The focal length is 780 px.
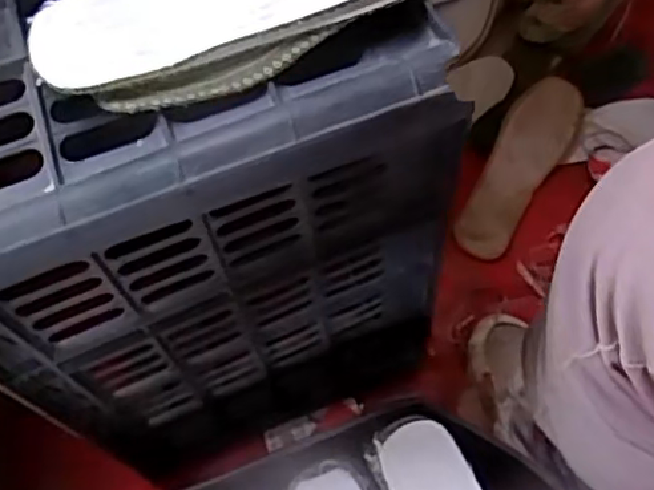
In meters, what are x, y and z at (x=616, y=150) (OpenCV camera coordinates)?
(0.317, -0.106, 0.852)

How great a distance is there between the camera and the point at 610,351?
35.7 cm

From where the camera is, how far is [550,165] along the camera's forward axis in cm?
84.8

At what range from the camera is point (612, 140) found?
855mm

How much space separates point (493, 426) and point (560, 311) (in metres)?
0.363

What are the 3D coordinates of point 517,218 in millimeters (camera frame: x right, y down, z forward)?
(202, -31, 832)

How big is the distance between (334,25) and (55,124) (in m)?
0.139

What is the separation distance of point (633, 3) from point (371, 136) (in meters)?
0.712

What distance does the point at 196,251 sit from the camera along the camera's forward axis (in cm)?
40.8

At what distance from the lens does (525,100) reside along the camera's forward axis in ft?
2.816

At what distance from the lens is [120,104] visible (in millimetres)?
351

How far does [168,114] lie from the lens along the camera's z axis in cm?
35.3

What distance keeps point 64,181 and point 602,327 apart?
24.9 cm

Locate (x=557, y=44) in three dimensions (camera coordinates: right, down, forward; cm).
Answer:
(27.3, -23.9, 90.4)

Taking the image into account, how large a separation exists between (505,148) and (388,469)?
414mm

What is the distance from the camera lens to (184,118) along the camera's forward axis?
35.6 centimetres

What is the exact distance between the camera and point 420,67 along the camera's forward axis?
1.144ft

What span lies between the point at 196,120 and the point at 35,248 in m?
0.090
